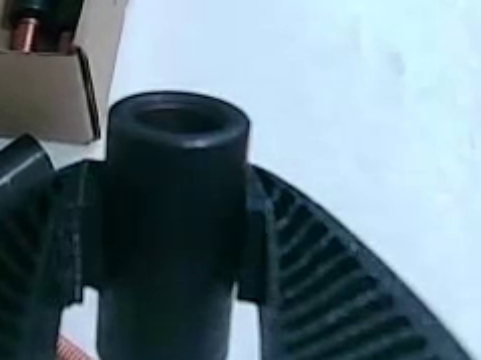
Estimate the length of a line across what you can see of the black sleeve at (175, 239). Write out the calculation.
True span ≈ 2.1 cm
Edge pixels: (106, 235), (245, 244)
Span in pixels = √((245 - 106)² + (244 - 235)²) = 139 px
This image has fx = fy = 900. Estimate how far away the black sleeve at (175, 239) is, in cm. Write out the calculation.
Distance = focal length · true span / span in pixels = 900 · 2.1 / 139 = 13.6 cm
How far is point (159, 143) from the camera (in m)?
0.13
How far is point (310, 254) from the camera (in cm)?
11.6
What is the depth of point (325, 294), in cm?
10.8
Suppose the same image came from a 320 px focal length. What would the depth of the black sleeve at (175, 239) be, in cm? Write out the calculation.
Distance = focal length · true span / span in pixels = 320 · 2.1 / 139 = 4.8 cm
